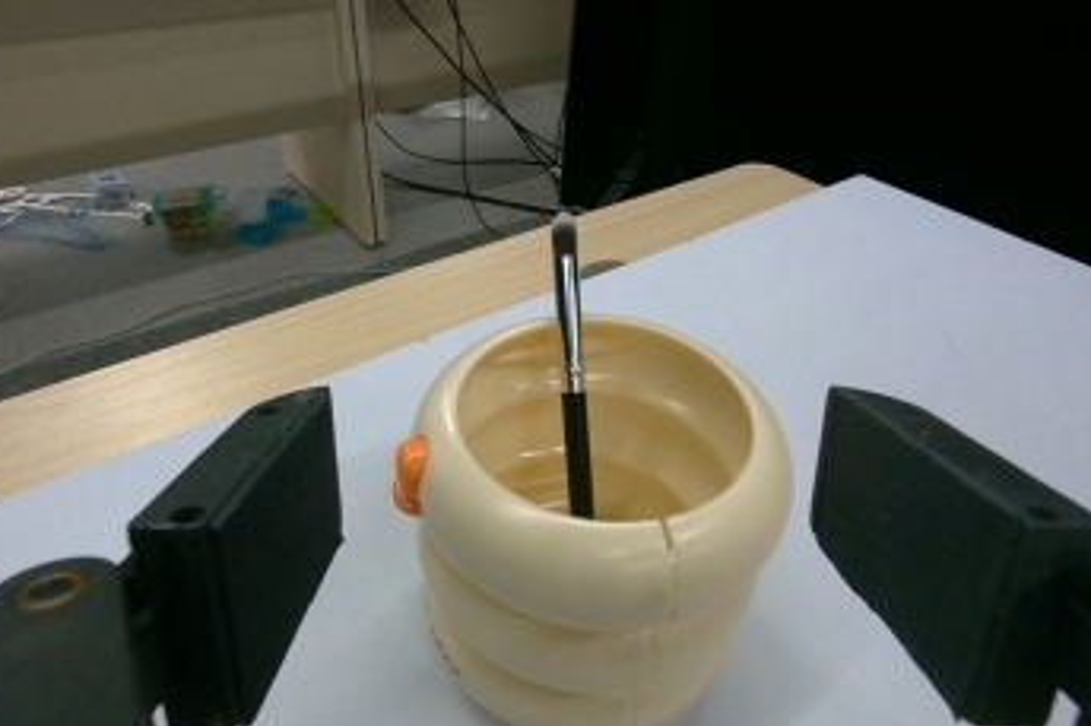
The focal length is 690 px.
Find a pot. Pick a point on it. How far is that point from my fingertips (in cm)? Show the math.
Where the fingertips would meet: at (582, 426), depth ≈ 11.4 cm
Pot: at (601, 531), depth ≈ 15.2 cm
Forward = object depth - fingertip depth = 15.2 - 11.4 = 3.8 cm
Right of the fingertips ≈ 0.8 cm
Down from the fingertips ≈ 2.6 cm
Total distance = √(forward² + right² + down²) = √(3.8² + 0.8² + 2.6²) = 4.7 cm
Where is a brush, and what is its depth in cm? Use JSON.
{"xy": [572, 382], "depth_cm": 20.5}
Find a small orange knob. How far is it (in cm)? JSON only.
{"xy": [410, 473], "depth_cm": 17.5}
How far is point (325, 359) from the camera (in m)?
0.385
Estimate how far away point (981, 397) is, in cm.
34.7
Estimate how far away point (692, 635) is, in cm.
17.6
